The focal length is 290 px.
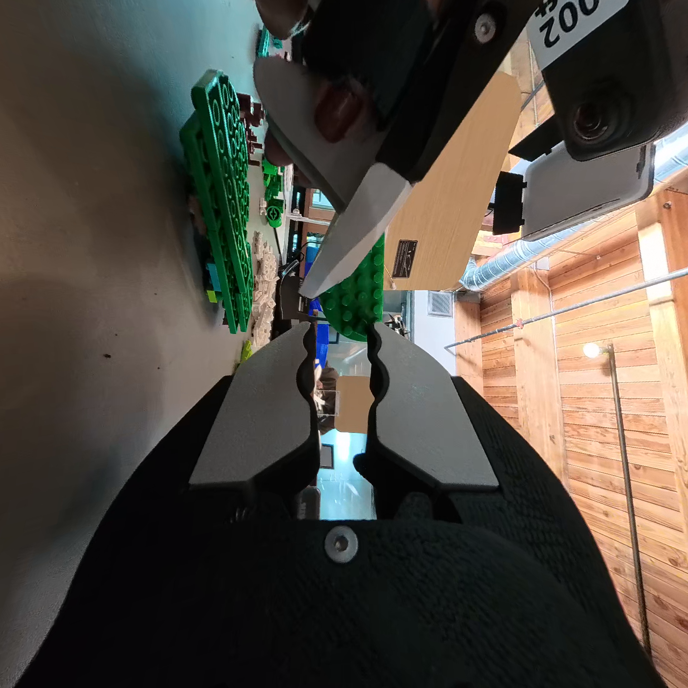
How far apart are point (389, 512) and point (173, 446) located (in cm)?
7.6

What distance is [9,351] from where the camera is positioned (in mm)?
46

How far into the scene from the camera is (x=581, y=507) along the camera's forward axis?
2678 millimetres

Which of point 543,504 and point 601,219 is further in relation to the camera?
point 601,219

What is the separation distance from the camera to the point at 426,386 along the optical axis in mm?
90

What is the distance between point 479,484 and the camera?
6.3 cm

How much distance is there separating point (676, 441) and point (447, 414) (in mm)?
2691

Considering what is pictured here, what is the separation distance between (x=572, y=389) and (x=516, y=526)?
357.6 centimetres

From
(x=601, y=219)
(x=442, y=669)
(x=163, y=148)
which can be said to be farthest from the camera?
(x=601, y=219)

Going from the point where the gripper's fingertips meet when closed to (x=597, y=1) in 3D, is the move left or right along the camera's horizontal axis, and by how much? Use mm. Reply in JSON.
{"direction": "right", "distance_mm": 92}

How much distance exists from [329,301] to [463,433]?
0.078 metres

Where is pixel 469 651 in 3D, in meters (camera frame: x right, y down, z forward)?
(0.017, 0.042, 0.039)

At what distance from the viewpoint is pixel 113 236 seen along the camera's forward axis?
0.226ft

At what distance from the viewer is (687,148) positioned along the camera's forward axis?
4.854 ft

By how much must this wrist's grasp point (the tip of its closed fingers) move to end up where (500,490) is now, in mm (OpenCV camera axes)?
(34, 40, -82)

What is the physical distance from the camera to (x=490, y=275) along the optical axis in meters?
2.986

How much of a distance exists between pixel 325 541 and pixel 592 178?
86.3 cm

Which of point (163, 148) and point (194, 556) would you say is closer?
point (194, 556)

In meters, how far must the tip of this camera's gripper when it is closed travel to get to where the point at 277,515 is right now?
0.098

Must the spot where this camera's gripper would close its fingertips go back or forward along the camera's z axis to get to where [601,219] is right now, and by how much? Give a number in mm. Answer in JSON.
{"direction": "forward", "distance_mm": 1824}

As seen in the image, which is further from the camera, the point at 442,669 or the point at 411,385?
the point at 411,385

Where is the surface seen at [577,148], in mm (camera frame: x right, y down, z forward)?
(112, -93, 138)

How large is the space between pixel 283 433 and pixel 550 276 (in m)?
3.963

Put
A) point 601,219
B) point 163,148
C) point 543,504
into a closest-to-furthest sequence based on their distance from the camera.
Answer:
point 543,504
point 163,148
point 601,219

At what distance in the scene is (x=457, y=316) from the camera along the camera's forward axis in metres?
4.347

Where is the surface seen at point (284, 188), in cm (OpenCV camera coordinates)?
(-8.8, -22.9, 42.6)

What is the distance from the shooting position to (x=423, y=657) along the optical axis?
39mm
